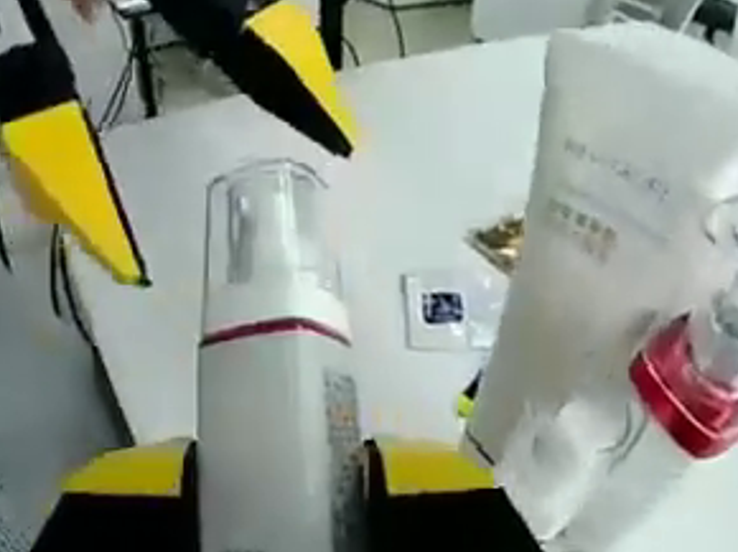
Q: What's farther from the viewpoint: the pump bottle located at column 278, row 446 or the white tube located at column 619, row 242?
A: the white tube
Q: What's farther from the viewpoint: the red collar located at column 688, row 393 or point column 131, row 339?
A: point column 131, row 339
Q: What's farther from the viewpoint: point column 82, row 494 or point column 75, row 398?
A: point column 75, row 398
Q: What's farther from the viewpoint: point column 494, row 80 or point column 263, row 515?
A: point column 494, row 80
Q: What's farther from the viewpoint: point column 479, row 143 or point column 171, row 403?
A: point column 479, row 143
